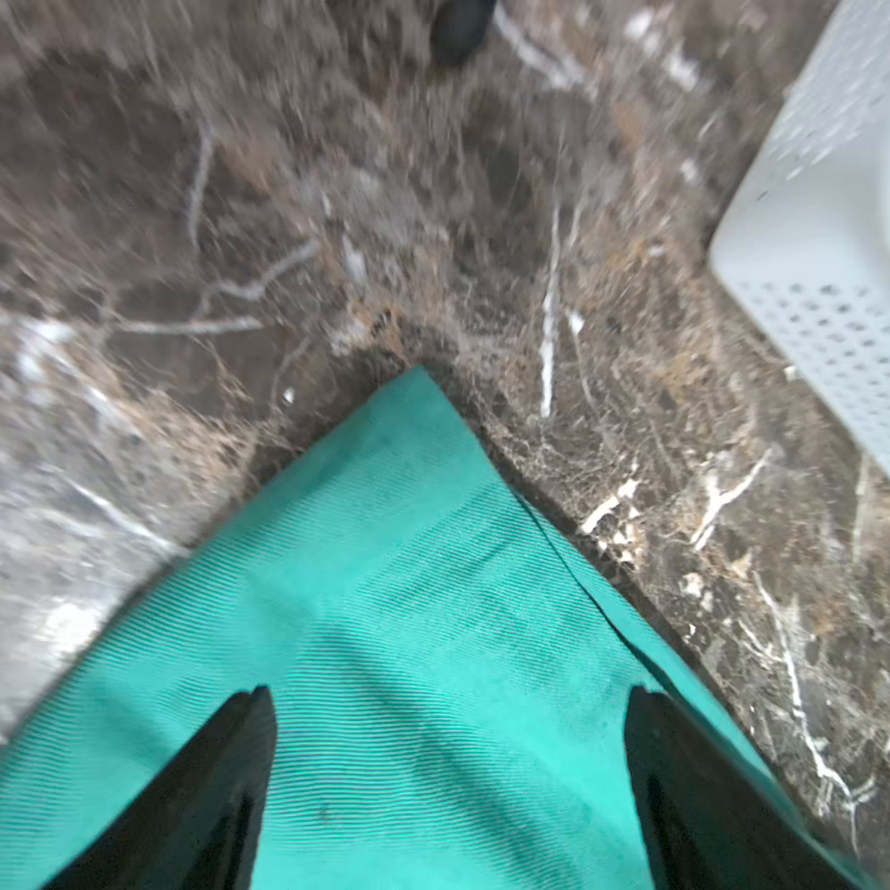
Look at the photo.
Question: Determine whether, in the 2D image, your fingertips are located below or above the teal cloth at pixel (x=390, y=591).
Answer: below

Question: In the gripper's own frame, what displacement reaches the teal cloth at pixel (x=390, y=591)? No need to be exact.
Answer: left: 0.02 metres / down: 0.05 metres / forward: 0.08 metres

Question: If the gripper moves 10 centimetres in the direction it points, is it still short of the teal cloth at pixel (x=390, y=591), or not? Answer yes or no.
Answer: no

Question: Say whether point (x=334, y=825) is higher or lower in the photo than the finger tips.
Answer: lower

